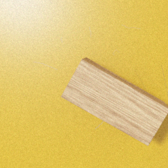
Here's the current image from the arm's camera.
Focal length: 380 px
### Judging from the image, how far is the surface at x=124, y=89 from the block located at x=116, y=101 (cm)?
about 1.3 cm

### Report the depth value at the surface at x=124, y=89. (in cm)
about 32.7 cm

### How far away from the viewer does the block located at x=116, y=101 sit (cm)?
about 32.9 cm

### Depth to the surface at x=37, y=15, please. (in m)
about 0.375 m

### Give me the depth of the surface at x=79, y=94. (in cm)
about 33.1 cm

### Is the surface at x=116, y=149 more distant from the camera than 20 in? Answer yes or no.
no

